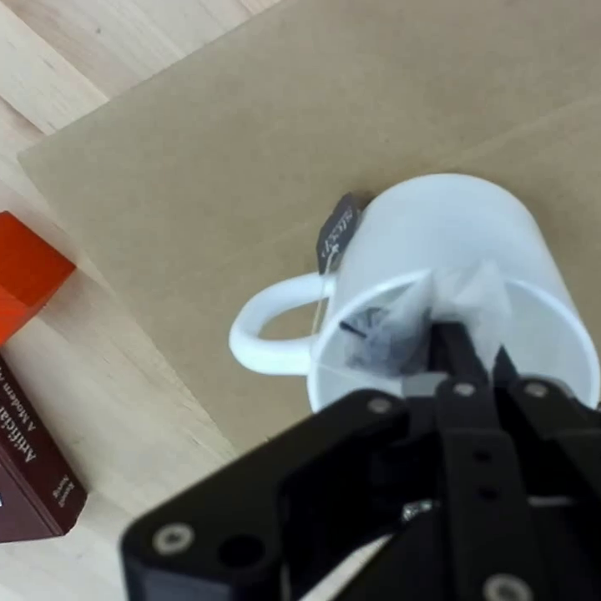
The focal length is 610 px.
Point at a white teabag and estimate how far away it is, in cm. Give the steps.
Location: (462, 295)
Endpoints: (340, 324), (510, 315)
Span in the image = sqrt((510 - 340)^2 + (324 - 315)^2) = 170 px
True span ≈ 4.5 cm
Depth = focal length * true span / span in the image = 610 * 4.5 / 170 = 16.1 cm
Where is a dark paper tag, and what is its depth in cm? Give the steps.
Location: (339, 228)
Endpoints: (318, 267), (358, 193)
Span in the image = sqrt((358 - 318)^2 + (267 - 193)^2) = 84 px
True span ≈ 3.0 cm
Depth = focal length * true span / span in the image = 610 * 3.0 / 84 = 21.8 cm
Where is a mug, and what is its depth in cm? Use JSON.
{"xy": [446, 222], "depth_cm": 18.3}
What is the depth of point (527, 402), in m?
0.124
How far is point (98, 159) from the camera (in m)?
0.244
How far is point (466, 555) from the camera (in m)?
0.074
